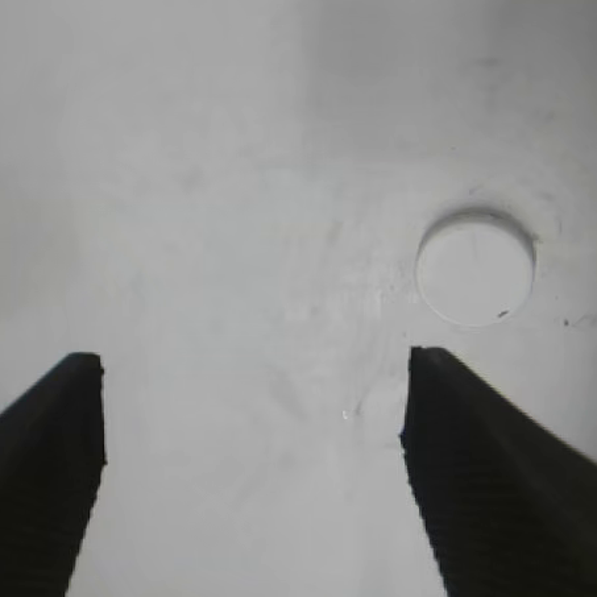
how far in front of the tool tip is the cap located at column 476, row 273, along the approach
approximately 4in
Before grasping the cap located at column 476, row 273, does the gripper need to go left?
no
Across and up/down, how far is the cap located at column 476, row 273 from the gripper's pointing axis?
right 3in, down 1in
